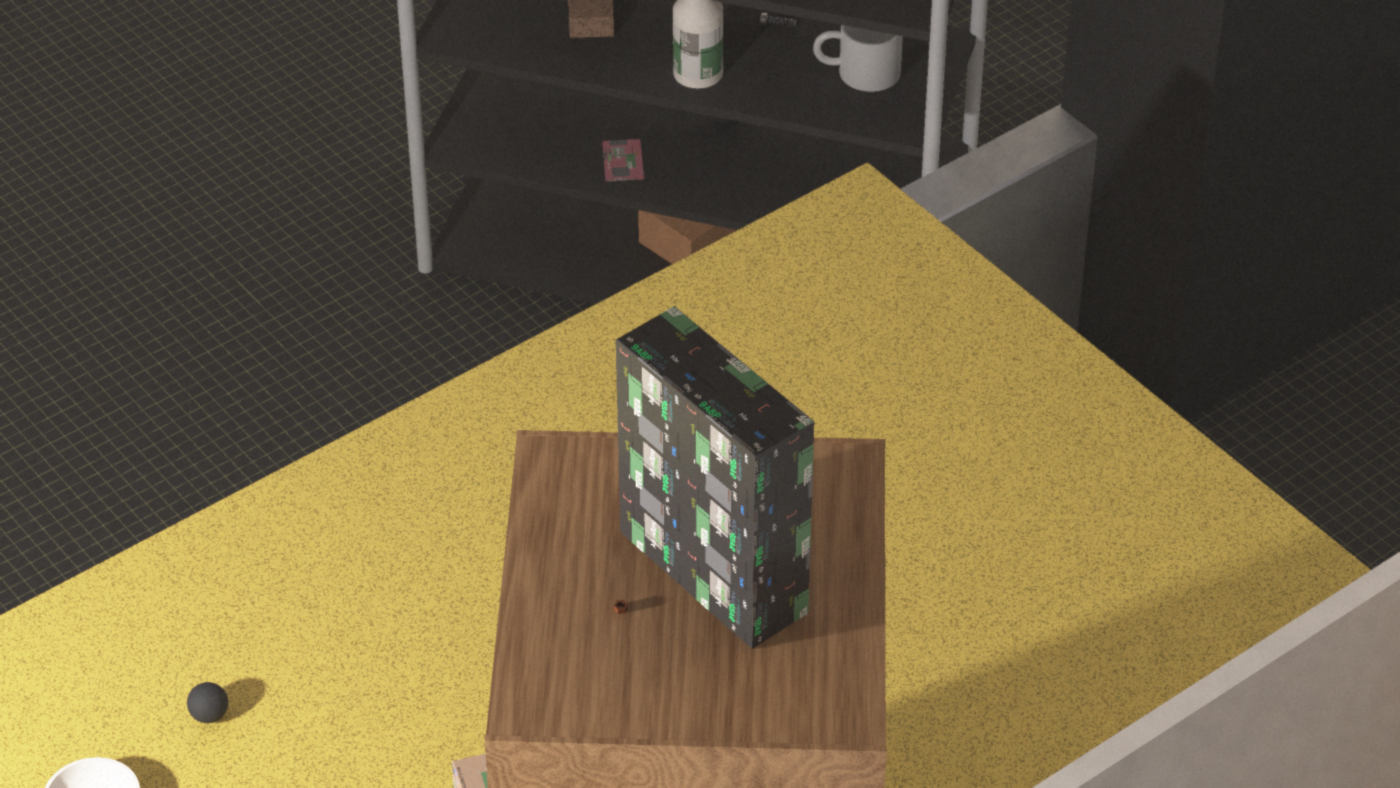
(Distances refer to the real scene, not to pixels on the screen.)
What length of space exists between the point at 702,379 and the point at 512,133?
2393 millimetres

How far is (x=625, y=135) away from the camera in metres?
4.899

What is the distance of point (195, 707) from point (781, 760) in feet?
2.888

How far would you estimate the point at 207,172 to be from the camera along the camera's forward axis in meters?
5.166

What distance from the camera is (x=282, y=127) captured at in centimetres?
524.0

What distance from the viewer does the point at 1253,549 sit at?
3.464 metres

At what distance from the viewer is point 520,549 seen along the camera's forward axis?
272.0 centimetres

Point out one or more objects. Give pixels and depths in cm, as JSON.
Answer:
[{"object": "ball", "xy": [207, 702], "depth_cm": 327.6}]

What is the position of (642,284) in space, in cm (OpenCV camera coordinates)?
(-6.3, -11.9, 374.3)

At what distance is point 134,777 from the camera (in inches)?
126.64

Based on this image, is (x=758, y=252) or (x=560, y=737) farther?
(x=758, y=252)

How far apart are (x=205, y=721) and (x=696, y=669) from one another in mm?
812

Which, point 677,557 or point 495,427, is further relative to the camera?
point 495,427

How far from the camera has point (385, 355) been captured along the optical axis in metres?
4.885

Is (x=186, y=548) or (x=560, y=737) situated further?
(x=186, y=548)

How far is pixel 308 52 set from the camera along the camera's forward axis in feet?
17.612

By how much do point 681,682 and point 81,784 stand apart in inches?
33.42

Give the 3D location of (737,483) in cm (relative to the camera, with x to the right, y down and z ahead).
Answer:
(2.8, 6.6, 253.7)
